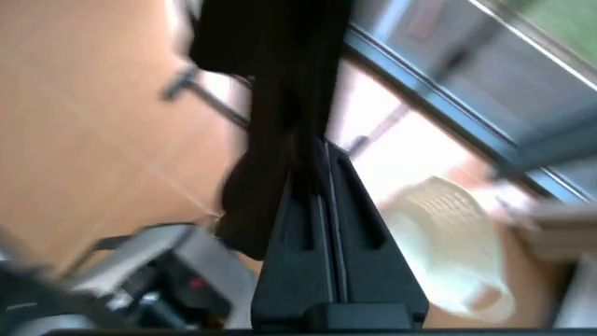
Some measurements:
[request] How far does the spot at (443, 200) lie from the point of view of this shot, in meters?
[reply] 1.16 m
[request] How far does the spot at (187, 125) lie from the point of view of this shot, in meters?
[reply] 1.22 m
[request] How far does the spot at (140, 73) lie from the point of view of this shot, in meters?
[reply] 1.25 m
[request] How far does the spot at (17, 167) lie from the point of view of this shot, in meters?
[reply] 1.12 m
